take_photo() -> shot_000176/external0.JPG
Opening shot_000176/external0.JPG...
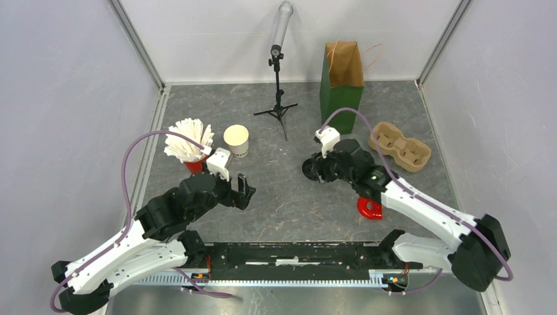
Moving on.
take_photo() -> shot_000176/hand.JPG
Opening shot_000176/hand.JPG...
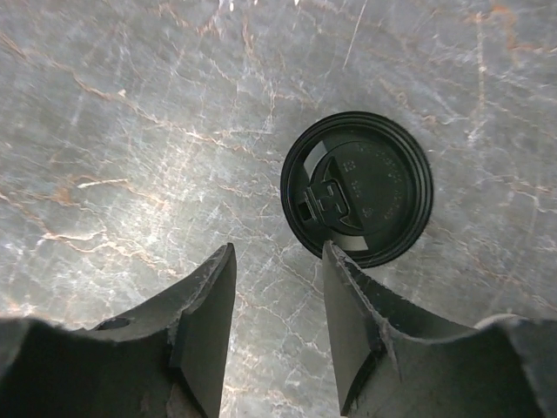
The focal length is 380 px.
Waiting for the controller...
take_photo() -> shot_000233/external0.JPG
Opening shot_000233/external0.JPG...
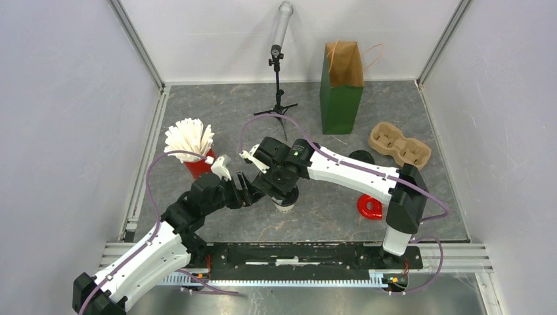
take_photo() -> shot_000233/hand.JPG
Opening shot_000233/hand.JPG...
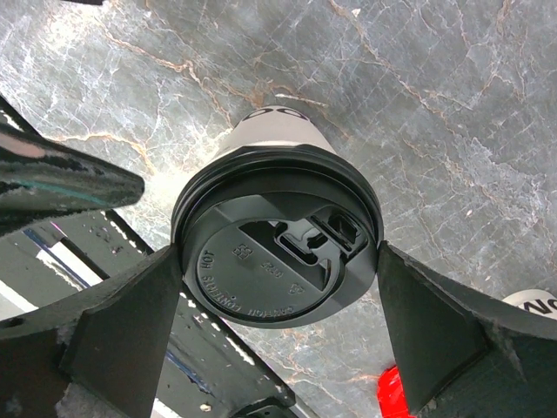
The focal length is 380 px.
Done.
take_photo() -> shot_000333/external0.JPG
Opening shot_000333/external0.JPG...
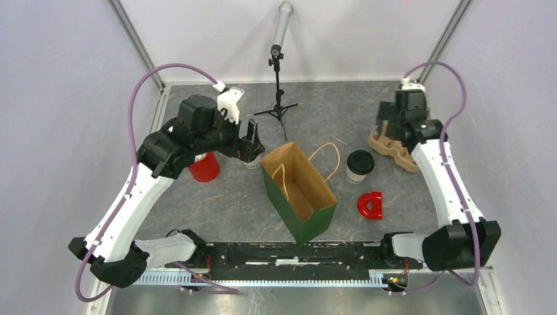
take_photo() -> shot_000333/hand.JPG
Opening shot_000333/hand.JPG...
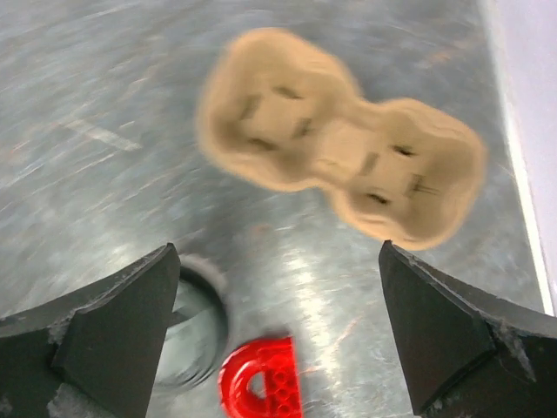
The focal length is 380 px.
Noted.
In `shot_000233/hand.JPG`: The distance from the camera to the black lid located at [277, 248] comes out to 14.7cm.
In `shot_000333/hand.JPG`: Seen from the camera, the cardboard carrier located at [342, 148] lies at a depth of 27.8cm.
